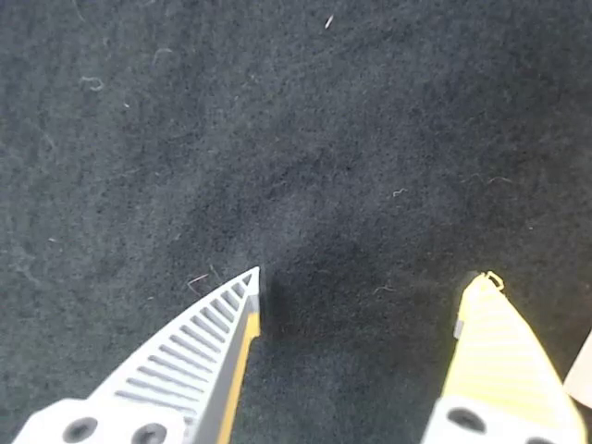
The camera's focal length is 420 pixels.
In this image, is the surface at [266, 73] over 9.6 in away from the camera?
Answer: nope
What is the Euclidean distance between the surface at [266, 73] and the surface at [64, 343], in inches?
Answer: 4.0 in
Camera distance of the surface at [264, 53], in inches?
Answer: 4.7 in
